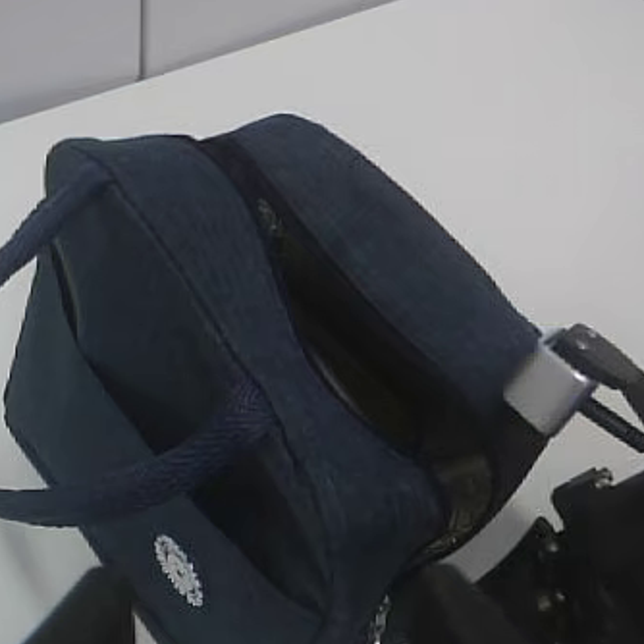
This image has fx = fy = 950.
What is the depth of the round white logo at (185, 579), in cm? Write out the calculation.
True size ≈ 2.9 cm
Edge pixels: (158, 538), (201, 603)
Size in pixels = √((201 - 158)² + (603 - 538)²) = 78 px
Distance from the camera = focal length · true size / size in pixels = 950 · 2.9 / 78 = 35.3 cm
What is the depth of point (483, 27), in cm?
77.7
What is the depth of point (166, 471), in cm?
29.3
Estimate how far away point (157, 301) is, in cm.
31.4
